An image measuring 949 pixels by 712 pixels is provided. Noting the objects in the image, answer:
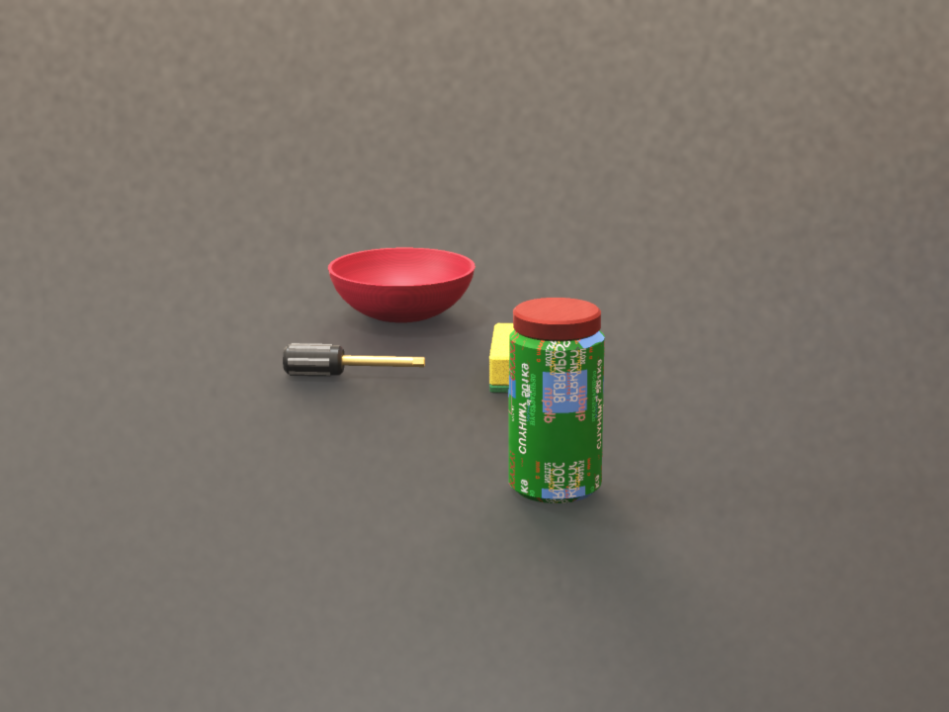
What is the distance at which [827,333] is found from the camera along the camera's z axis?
1.723 meters

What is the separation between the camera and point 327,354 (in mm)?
1595

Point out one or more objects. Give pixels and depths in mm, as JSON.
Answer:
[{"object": "screwdriver", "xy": [334, 360], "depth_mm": 1593}]

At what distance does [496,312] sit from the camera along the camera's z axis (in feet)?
5.872

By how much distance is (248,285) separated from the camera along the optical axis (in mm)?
1885

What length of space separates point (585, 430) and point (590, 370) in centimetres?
4.4

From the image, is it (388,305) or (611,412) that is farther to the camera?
(388,305)

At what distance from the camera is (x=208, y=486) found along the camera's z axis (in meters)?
1.368

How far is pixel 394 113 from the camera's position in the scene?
278.8cm

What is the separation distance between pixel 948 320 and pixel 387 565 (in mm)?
749

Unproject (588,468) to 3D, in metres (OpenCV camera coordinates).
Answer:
(0.081, 0.080, 1.329)

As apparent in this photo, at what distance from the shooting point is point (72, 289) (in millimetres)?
1873

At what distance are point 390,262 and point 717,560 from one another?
683 millimetres

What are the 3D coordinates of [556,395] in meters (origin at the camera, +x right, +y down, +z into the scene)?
(0.057, 0.027, 1.303)

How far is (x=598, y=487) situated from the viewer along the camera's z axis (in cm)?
134.5

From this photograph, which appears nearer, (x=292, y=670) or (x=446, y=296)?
(x=292, y=670)

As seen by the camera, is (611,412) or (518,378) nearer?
(518,378)

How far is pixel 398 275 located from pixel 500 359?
307 millimetres
